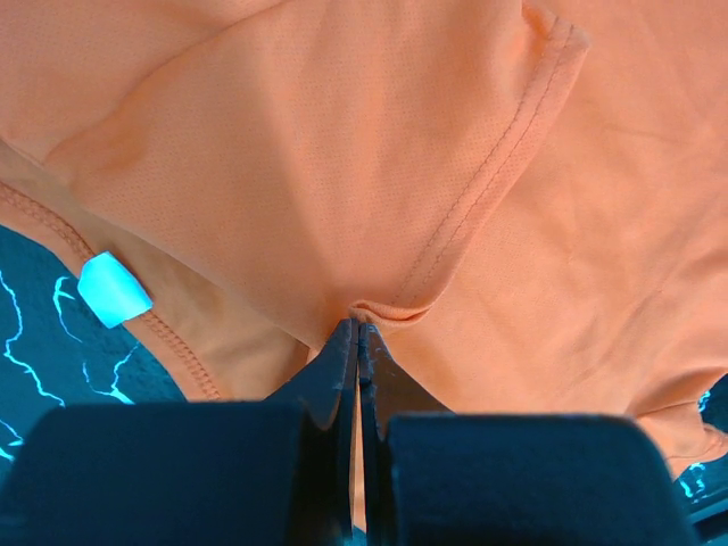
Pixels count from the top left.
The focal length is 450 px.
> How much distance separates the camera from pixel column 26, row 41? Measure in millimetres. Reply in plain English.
Looking through the camera, pixel column 26, row 41 is about 135 mm away.
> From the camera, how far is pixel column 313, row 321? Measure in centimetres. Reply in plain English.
Relative to the camera, pixel column 313, row 321 sits at a depth of 16.9 cm.
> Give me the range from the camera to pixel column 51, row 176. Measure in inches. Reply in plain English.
The range from the camera to pixel column 51, row 176 is 6.2 in.
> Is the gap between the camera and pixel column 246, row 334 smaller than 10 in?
Yes.
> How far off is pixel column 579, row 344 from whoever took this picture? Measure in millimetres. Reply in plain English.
The distance from the camera to pixel column 579, row 344 is 230 mm.
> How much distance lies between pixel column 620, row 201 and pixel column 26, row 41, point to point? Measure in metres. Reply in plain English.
The estimated distance from pixel column 26, row 41 to pixel column 620, row 201 is 0.239 m.
